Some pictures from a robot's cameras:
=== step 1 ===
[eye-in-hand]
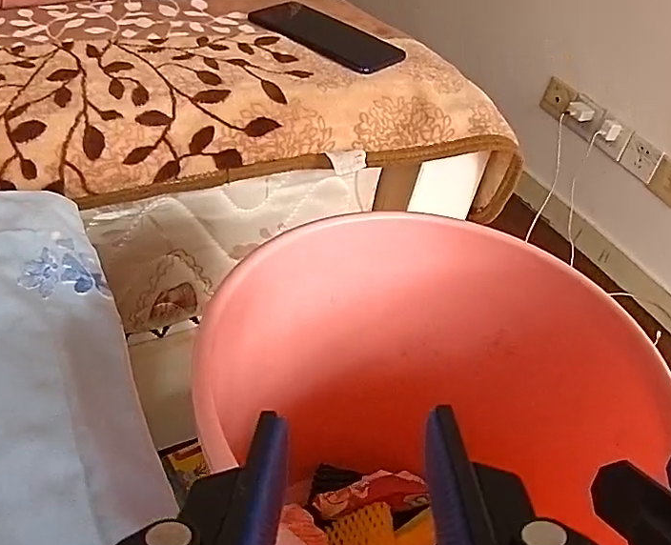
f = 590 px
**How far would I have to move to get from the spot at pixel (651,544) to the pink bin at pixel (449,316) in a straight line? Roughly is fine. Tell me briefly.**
Best guess: 0.22 meters.

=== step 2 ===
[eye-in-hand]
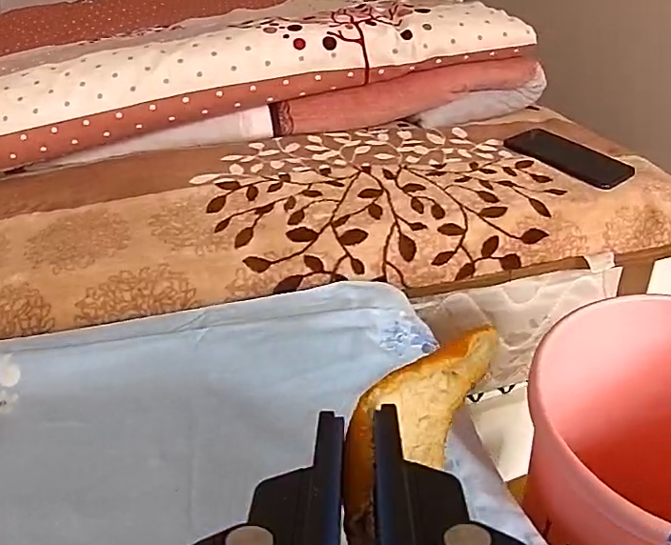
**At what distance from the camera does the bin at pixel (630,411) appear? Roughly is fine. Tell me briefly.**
I'd estimate 0.39 meters.

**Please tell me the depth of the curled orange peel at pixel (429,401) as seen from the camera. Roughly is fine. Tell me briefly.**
Approximately 0.13 meters.

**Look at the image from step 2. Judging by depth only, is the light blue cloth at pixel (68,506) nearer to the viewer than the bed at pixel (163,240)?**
Yes.

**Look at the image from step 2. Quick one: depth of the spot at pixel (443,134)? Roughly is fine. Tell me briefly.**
0.71 meters, roughly.

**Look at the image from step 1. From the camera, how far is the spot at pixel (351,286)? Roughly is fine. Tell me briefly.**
0.31 meters, roughly.

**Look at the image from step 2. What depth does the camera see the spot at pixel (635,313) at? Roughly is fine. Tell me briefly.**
Around 0.37 meters.

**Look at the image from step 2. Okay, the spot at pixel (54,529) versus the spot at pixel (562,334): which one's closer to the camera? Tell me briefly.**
Looks like the spot at pixel (54,529).

